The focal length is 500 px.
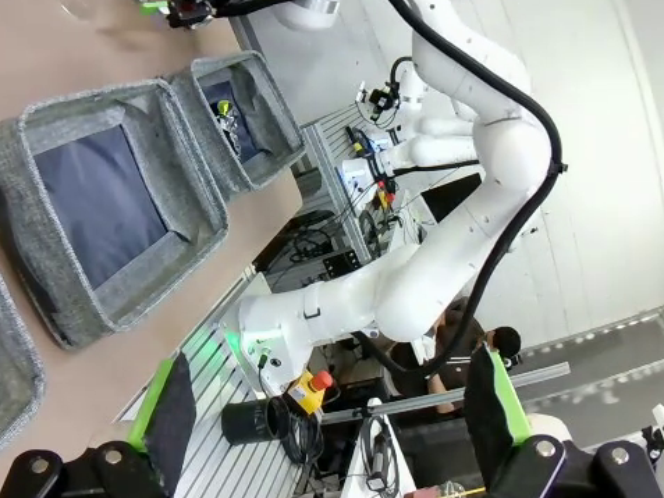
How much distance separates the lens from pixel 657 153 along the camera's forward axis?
3.01 meters

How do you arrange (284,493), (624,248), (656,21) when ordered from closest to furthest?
(284,493) → (656,21) → (624,248)

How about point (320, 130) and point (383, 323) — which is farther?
point (320, 130)

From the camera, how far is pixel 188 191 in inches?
25.37

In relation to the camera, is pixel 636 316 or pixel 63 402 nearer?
pixel 63 402

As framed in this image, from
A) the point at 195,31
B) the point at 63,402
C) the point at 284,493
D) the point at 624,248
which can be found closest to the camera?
the point at 63,402

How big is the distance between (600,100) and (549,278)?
1.37 m

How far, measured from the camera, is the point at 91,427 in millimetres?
442

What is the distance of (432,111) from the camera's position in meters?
2.16

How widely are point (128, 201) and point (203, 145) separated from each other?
17.0 cm

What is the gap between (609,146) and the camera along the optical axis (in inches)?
123.06

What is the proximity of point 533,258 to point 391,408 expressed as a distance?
2.69m

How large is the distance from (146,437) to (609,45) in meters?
3.65

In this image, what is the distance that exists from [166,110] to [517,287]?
3.52 metres

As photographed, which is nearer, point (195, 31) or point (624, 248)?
point (195, 31)

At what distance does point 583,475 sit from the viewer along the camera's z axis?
0.09 m

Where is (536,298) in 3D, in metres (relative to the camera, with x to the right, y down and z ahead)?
(1.586, 0.386, 3.683)

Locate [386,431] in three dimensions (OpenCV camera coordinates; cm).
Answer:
(15.1, 49.4, 130.1)

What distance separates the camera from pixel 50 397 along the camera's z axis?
1.335 feet

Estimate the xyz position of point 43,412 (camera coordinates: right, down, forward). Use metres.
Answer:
(-0.263, 0.153, 0.395)

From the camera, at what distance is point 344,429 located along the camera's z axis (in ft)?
4.09

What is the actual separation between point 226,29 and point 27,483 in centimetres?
105.9

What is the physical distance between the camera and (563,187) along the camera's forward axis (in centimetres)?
332.7
